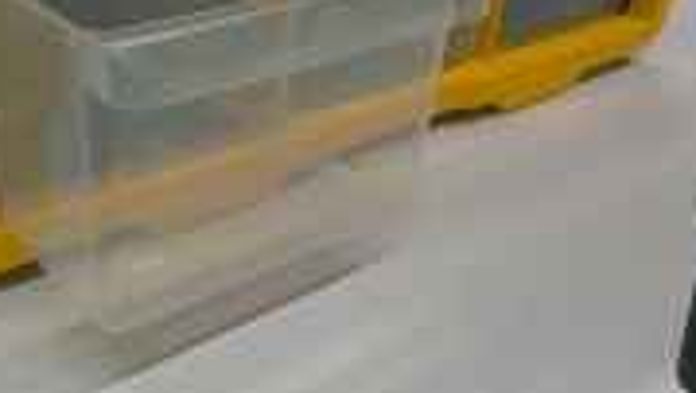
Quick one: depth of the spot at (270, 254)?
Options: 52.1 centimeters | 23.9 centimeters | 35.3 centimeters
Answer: 23.9 centimeters
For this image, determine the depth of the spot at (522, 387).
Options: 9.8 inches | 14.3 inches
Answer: 9.8 inches
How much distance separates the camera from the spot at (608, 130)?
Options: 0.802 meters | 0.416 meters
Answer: 0.416 meters
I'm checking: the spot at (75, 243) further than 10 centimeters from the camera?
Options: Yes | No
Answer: Yes
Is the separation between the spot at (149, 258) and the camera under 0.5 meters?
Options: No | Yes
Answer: Yes
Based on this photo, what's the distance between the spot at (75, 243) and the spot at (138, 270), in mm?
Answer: 17 millimeters.
